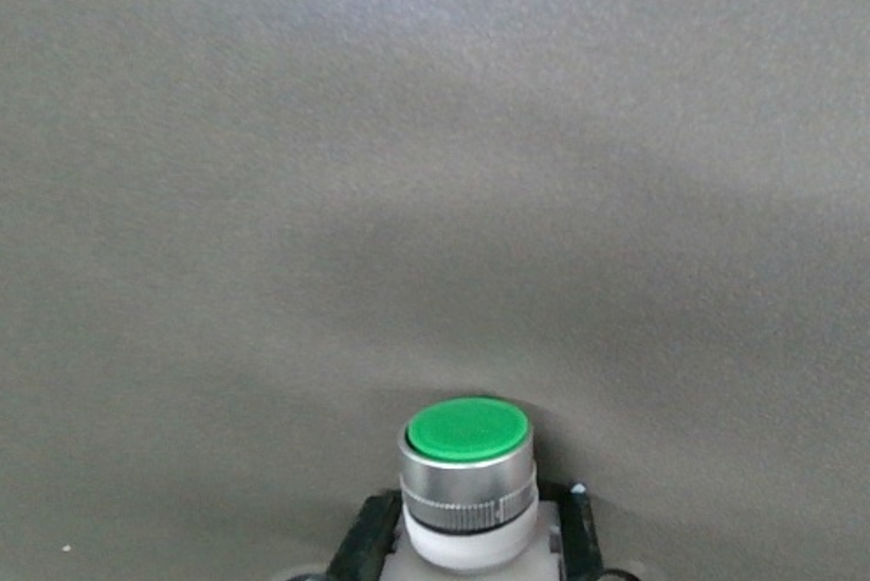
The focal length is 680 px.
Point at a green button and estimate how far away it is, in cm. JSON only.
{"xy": [467, 430], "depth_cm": 13.6}
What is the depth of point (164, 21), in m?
0.130
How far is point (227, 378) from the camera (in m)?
0.154
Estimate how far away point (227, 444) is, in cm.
16.0
